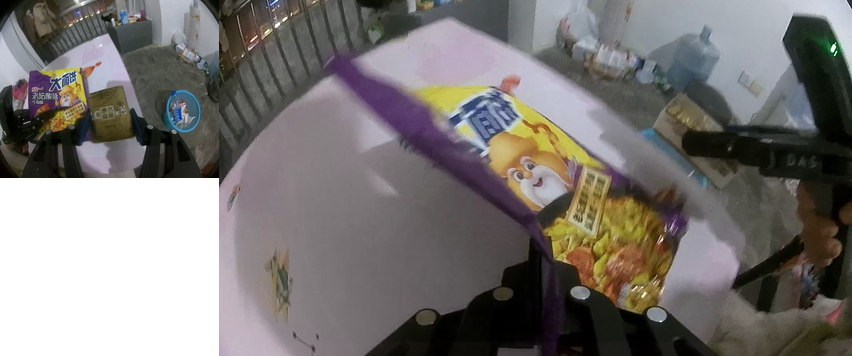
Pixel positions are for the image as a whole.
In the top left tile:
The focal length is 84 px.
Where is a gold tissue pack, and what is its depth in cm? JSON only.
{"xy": [110, 113], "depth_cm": 10.1}
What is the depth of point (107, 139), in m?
0.090
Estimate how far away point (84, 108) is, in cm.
17.5
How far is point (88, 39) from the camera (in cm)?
195.5
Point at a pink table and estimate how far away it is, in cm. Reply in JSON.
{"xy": [104, 57], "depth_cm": 27.1}
